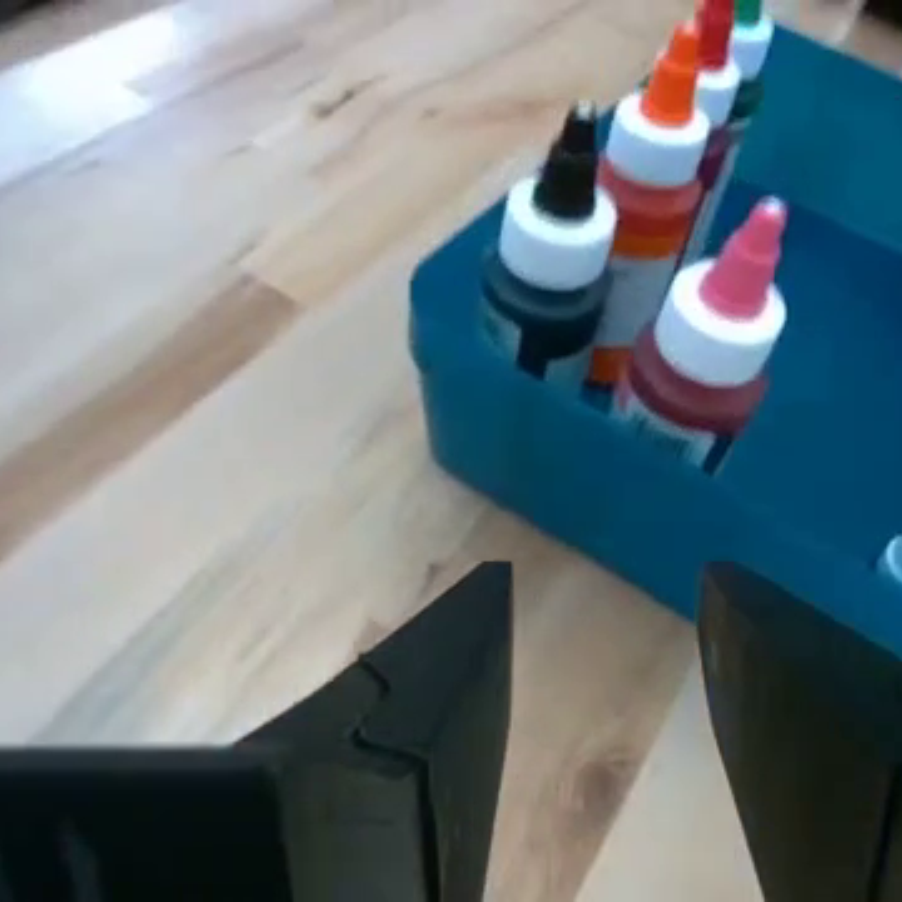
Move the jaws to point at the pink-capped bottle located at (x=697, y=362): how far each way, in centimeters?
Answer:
right by 2.6, up by 1.3
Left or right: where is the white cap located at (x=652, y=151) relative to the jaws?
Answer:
right
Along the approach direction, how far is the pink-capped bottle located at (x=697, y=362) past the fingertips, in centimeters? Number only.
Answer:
8.6
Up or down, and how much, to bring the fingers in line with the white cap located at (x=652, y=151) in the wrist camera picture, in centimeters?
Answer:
up by 5.9
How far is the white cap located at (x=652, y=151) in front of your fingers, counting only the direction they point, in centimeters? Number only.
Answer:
14.6
